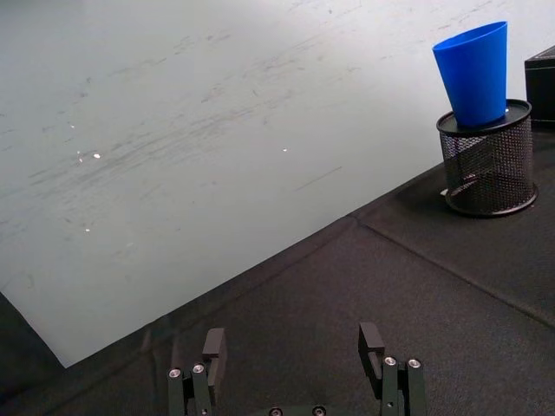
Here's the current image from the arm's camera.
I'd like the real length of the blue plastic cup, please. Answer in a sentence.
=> Lengthwise, the blue plastic cup comes in at around 9.4 cm.
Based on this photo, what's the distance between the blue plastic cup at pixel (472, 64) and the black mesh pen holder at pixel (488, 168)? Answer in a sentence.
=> The 3D distance between the blue plastic cup at pixel (472, 64) and the black mesh pen holder at pixel (488, 168) comes to 10.0 cm.
